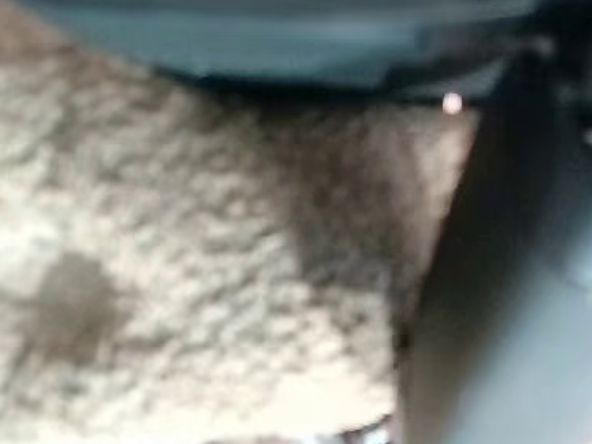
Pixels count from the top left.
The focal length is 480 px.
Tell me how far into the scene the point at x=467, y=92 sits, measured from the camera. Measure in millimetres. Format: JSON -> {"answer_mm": 70}
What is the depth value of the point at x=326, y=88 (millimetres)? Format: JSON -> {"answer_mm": 75}
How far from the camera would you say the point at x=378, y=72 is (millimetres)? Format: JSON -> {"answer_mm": 68}
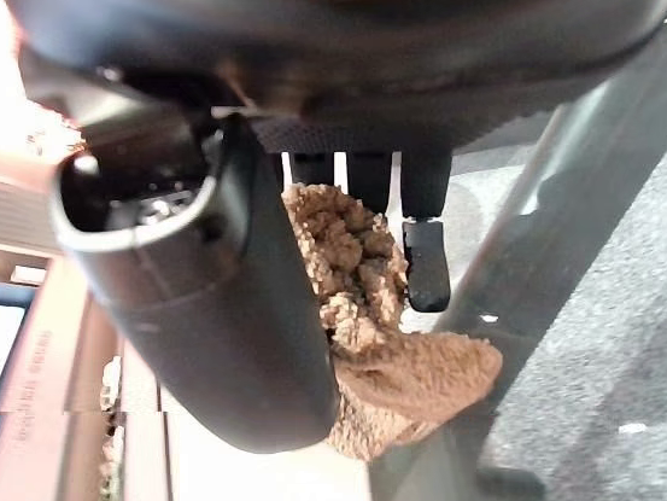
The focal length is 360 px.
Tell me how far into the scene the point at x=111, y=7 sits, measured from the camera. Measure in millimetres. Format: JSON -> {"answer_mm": 40}
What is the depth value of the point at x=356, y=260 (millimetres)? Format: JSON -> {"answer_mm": 116}
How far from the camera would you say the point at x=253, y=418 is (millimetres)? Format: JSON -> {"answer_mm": 72}
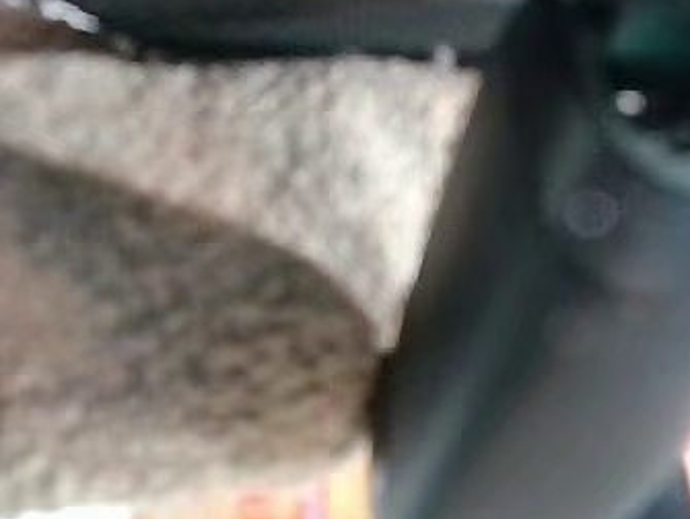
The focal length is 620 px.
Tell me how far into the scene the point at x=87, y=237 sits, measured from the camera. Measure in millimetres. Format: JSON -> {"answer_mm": 102}
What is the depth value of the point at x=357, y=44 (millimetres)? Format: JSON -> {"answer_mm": 82}
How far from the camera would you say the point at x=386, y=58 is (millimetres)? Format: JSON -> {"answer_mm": 102}
